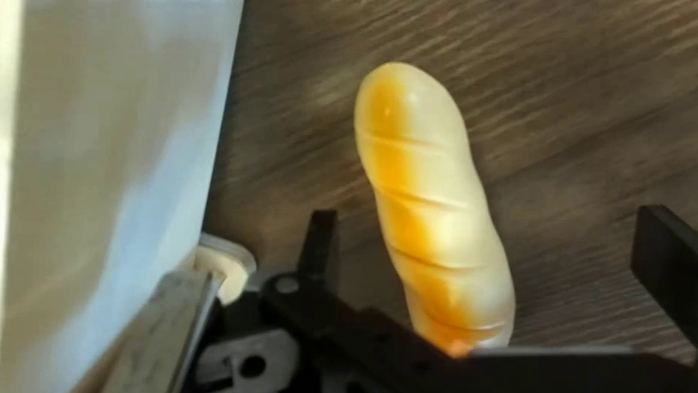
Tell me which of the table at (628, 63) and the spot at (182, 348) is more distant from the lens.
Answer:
The table at (628, 63).
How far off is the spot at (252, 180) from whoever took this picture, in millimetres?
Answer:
184 mm.
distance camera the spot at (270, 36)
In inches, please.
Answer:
6.4 in.
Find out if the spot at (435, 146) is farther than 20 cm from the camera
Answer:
No.
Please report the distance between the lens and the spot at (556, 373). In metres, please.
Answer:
0.091 m.
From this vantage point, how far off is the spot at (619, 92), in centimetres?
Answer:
14.9 cm.
